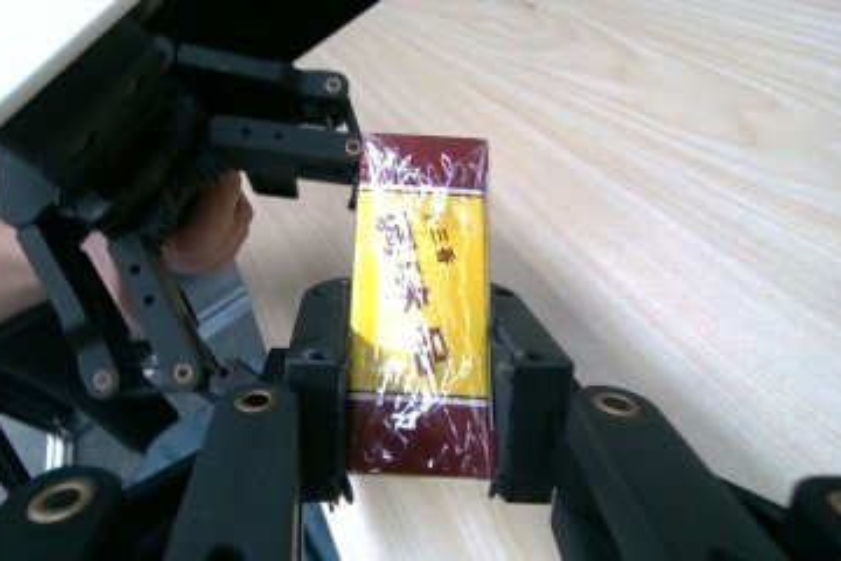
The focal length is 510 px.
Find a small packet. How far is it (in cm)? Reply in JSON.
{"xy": [419, 375], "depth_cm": 8.8}
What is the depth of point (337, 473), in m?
0.080
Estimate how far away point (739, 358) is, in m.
0.170
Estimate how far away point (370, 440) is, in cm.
8.5
